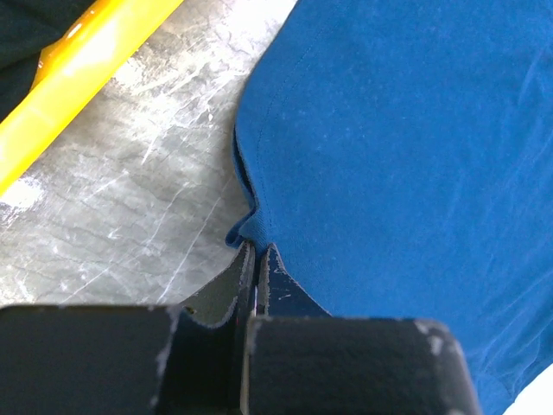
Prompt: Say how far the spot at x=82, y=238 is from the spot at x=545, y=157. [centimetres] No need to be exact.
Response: 43

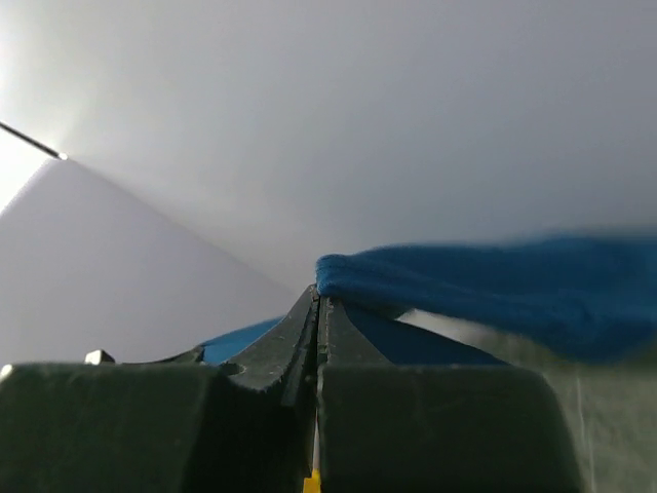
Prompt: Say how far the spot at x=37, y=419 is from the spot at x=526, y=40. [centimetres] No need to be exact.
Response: 38

